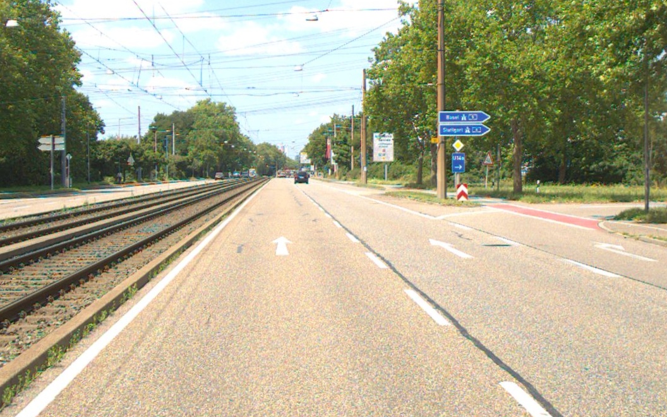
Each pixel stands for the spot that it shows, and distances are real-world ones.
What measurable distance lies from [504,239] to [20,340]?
15755mm

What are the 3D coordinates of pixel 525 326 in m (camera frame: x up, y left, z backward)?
(-1.14, -1.95, -10.48)

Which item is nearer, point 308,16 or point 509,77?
point 308,16

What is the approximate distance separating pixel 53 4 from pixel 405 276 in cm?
6885

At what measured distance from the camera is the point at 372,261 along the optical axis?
57.0 feet

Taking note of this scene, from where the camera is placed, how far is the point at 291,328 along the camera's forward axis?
991cm

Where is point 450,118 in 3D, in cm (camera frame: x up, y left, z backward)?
(422, -573, -5025)

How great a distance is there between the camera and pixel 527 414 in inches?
259

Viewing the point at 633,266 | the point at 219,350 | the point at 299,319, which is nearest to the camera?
the point at 219,350

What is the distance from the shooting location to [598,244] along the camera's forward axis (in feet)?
73.7

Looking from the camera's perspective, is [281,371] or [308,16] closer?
[281,371]

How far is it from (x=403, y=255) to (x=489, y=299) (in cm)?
641

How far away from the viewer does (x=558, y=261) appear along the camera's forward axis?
18109 mm

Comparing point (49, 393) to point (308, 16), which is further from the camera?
point (308, 16)

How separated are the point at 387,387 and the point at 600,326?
4021 mm

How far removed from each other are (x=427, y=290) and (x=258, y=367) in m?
5.68

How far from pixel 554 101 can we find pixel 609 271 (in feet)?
136

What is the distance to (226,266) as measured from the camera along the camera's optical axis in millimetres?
16237

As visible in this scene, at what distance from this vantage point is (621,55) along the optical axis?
98.2 feet

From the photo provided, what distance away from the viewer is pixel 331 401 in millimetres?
6863

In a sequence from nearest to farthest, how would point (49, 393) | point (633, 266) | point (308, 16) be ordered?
point (49, 393), point (633, 266), point (308, 16)

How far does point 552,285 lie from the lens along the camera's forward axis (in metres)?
14.3

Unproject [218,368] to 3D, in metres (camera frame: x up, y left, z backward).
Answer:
(-1.17, 0.89, -7.91)
